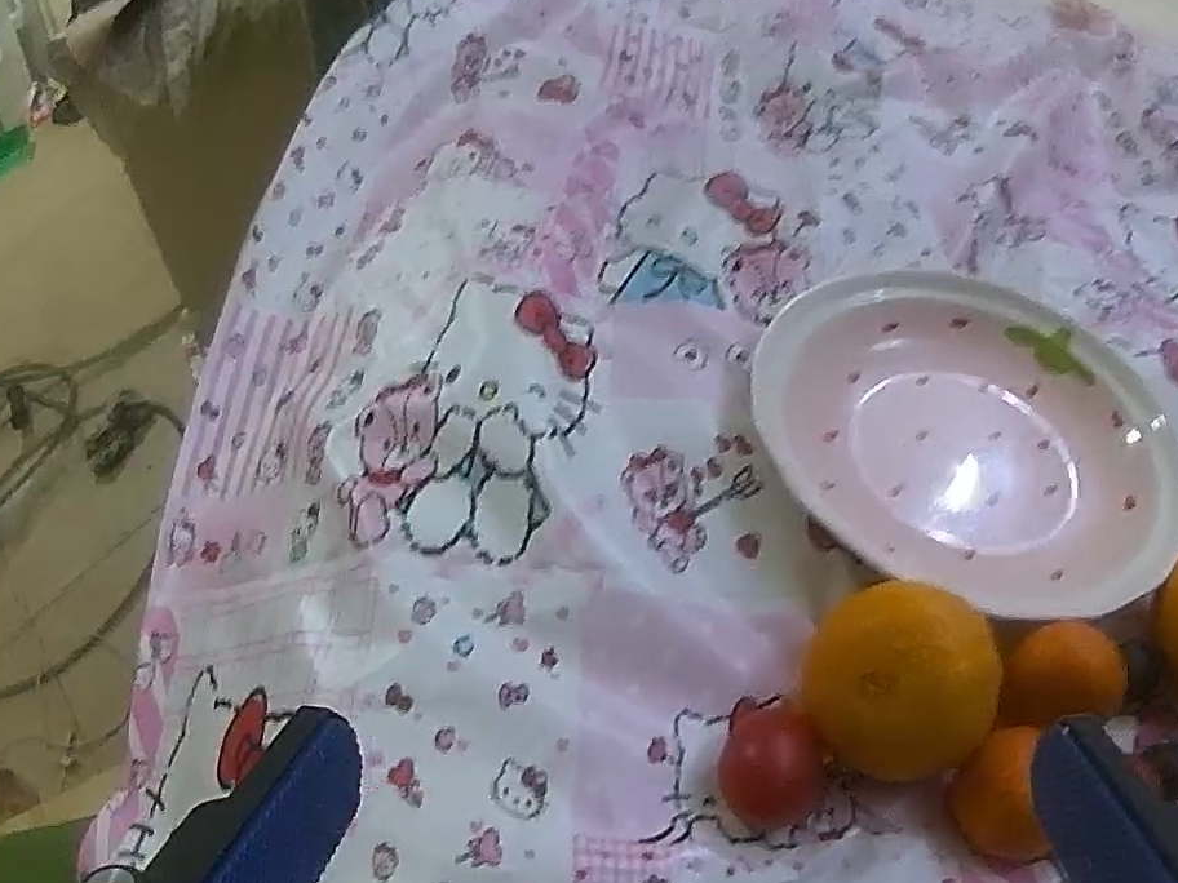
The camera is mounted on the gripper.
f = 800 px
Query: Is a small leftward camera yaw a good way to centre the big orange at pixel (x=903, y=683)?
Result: No.
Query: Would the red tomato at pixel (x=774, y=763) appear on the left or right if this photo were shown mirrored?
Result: Left.
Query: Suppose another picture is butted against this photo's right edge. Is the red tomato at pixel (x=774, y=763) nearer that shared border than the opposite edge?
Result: Yes.
